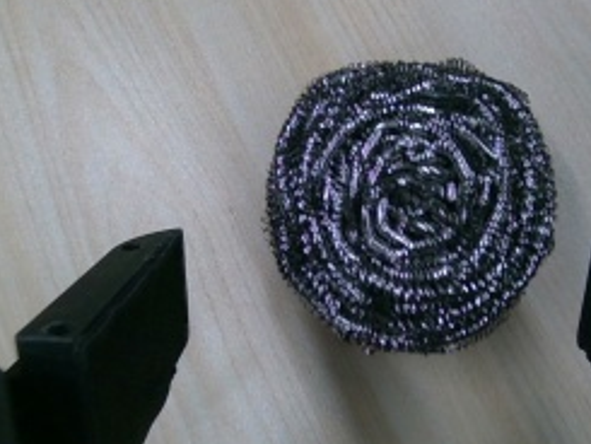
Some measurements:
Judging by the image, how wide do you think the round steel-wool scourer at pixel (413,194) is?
I'd say 2 in.

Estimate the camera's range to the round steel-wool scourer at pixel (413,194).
The camera is 4 in from the round steel-wool scourer at pixel (413,194).

